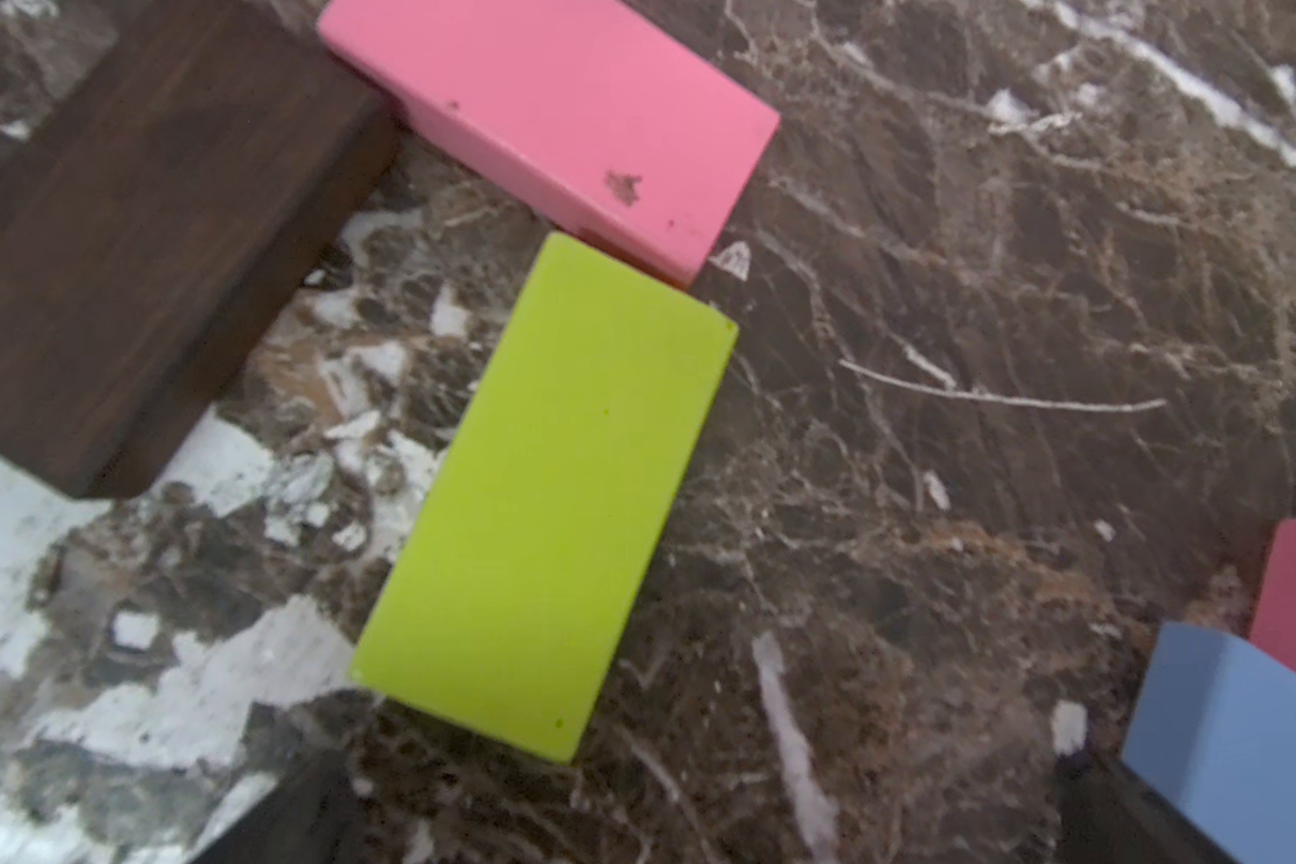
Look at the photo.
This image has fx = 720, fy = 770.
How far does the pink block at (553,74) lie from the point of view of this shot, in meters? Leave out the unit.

0.10

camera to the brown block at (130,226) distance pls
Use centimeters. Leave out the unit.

9

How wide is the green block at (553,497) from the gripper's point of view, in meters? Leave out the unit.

0.03

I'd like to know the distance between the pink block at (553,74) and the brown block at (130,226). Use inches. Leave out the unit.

2

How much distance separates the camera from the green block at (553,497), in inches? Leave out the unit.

4

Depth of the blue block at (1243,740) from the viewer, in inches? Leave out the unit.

5

